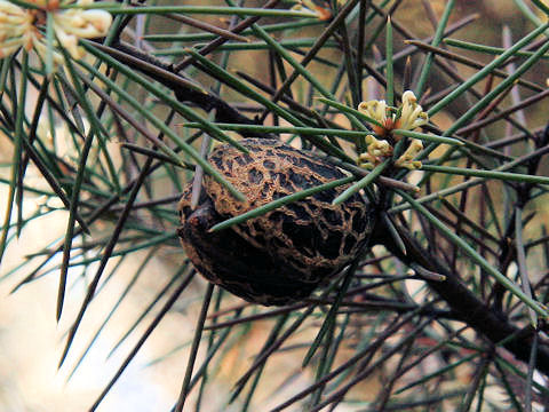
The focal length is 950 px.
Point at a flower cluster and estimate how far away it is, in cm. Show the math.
Location: (387, 127)
Edges: (373, 167), (407, 90)
Apparent size = √((407 − 373)² + (167 − 90)²) = 84 px
Real size ≈ 1.2 cm
Depth = focal length × real size / apparent size = 950 × 1.2 / 84 = 13.6 cm
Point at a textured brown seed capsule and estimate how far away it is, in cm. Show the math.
Location: (278, 232)
Edges: (182, 219), (370, 228)
Apparent size = √((370 − 182)² + (228 − 219)²) = 188 px
Real size ≈ 2.8 cm
Depth = focal length × real size / apparent size = 950 × 2.8 / 188 = 14.1 cm
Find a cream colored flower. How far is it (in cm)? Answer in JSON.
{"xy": [374, 152], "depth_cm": 13.2}
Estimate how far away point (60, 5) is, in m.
0.112
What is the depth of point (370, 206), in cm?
14.9
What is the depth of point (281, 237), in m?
0.138
